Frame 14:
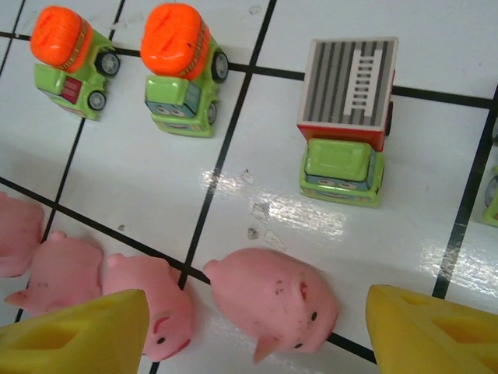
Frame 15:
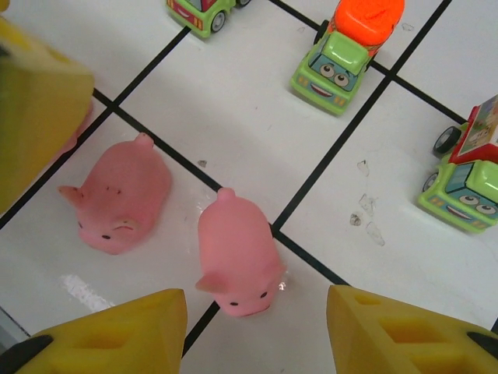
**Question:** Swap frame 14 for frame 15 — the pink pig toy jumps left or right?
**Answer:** Left

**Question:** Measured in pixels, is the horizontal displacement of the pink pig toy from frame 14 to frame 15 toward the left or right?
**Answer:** Left

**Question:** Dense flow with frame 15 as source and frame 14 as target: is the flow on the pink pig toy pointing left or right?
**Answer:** Right

